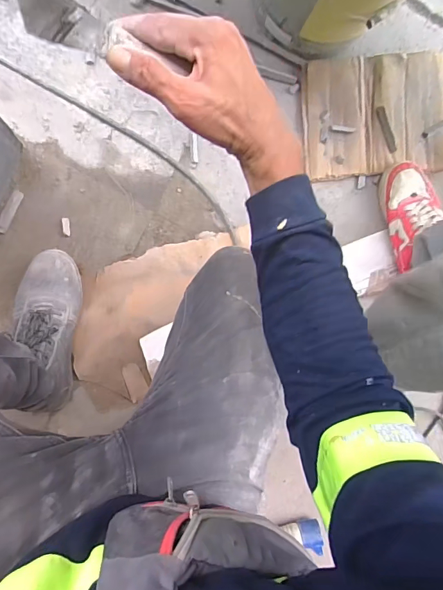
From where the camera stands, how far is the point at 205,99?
0.31m

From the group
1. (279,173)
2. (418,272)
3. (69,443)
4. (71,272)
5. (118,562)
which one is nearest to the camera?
(118,562)

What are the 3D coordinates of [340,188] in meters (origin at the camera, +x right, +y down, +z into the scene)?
(0.239, -0.213, 0.868)

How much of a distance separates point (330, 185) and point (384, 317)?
0.42 meters

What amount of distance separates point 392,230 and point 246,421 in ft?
1.81

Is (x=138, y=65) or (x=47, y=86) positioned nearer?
(x=138, y=65)

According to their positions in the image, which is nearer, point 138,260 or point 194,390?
point 194,390

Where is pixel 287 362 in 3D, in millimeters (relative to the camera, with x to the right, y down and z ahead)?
(59, 61, 364)

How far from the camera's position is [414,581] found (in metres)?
0.19

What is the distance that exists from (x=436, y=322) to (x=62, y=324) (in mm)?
551

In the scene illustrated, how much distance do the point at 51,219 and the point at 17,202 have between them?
0.07 metres

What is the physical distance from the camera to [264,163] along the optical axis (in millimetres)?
339

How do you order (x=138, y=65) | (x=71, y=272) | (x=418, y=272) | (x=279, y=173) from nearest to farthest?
(x=138, y=65)
(x=279, y=173)
(x=418, y=272)
(x=71, y=272)

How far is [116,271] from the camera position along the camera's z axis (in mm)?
776

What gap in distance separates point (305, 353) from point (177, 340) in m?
0.23

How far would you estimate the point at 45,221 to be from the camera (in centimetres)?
75.8

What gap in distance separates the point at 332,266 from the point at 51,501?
0.35m

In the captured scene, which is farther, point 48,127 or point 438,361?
point 48,127

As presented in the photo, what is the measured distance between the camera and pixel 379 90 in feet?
2.86

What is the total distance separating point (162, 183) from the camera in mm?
806

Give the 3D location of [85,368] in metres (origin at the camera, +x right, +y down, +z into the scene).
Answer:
(-0.262, 0.142, 0.757)

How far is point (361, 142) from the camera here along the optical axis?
87.6 cm

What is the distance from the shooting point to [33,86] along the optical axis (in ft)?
2.52
